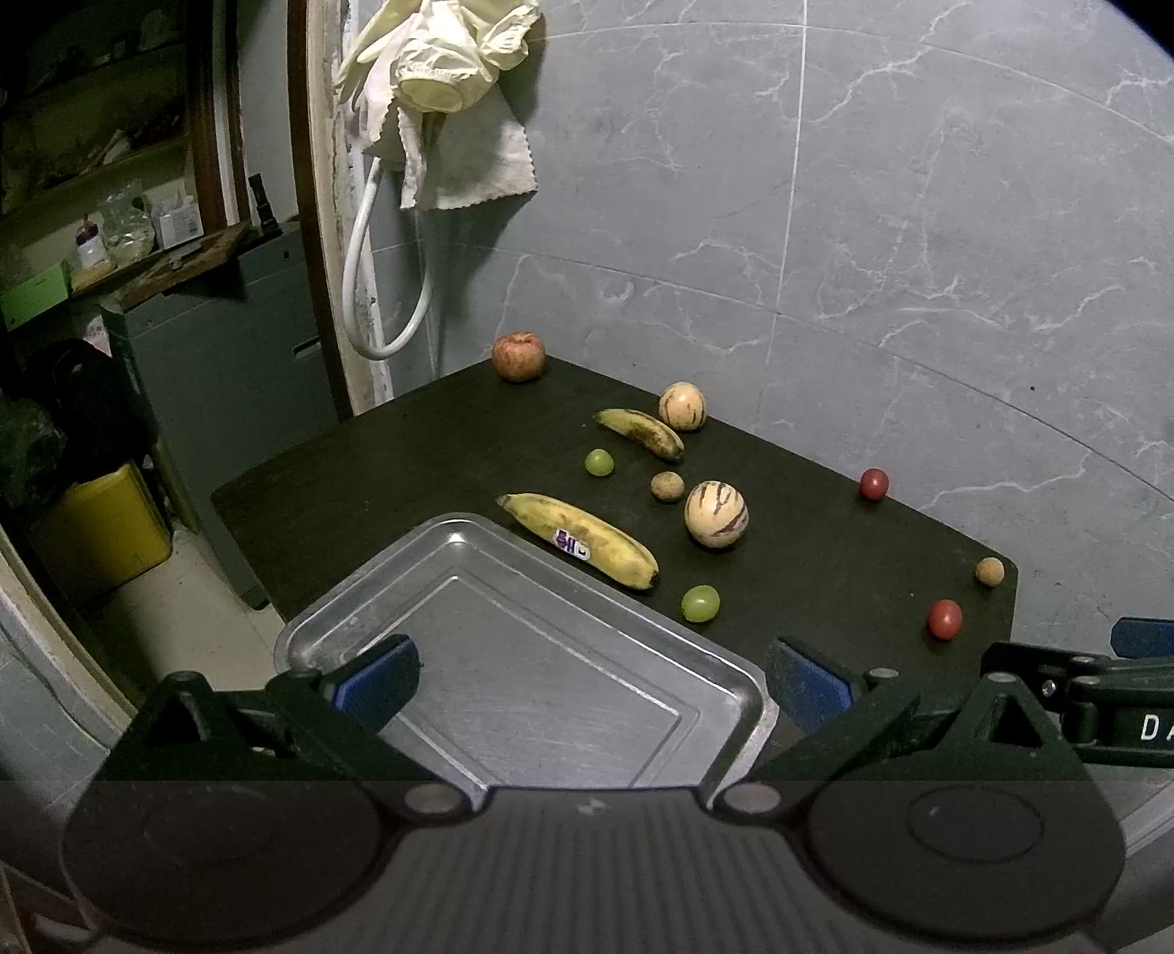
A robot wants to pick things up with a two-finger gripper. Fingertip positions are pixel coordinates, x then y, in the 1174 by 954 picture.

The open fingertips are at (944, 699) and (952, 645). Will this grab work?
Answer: No

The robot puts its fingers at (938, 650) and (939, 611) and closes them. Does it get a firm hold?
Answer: Yes

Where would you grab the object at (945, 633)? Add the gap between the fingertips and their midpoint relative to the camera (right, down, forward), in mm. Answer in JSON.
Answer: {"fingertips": [[930, 660], [932, 597]], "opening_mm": 69, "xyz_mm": [268, 95, 369]}

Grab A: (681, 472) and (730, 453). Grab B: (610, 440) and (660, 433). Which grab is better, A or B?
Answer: B

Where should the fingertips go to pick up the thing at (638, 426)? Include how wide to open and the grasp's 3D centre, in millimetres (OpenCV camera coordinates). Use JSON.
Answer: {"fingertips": [[635, 459], [686, 442]], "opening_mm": 67, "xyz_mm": [66, -58, 545]}

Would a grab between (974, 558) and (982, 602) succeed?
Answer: Yes

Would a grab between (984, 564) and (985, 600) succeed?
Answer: Yes

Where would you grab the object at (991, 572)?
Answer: [[961, 558], [1004, 605]]

